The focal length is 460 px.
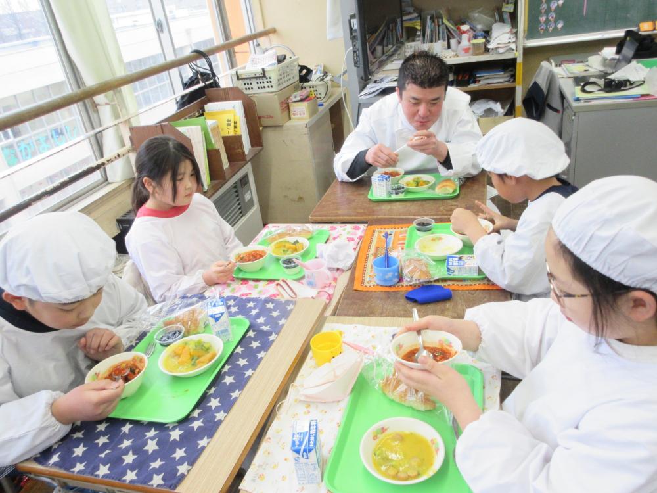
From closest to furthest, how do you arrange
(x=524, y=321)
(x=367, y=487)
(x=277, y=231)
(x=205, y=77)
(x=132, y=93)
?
(x=367, y=487)
(x=524, y=321)
(x=277, y=231)
(x=132, y=93)
(x=205, y=77)

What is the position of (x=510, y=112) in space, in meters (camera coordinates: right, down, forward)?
(1.56, -1.15, 3.94)

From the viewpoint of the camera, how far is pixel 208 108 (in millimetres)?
3170

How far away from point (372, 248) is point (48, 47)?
213 centimetres

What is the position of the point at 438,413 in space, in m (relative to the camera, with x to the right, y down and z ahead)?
(0.25, 0.38, 1.03)

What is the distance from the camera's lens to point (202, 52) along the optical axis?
322cm

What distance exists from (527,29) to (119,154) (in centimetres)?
341

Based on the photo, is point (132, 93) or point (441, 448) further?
point (132, 93)

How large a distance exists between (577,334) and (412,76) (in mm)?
1611

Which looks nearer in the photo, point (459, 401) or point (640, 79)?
point (459, 401)

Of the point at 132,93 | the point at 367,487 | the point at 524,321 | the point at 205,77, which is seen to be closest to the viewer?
the point at 367,487

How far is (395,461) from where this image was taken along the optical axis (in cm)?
93

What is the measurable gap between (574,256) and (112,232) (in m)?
2.43

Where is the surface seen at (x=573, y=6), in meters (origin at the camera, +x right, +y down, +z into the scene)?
(1.99, -1.94, 3.70)

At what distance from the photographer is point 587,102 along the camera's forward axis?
2879 millimetres

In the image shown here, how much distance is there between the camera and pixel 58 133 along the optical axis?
257cm

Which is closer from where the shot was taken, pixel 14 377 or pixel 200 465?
pixel 200 465

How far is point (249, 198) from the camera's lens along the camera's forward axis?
340 cm

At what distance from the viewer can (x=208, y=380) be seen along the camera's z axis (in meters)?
1.16

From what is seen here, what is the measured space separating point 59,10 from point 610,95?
3.17m

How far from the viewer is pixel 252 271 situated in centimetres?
173

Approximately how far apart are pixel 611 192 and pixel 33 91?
274 cm

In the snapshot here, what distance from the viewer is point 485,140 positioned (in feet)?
4.84
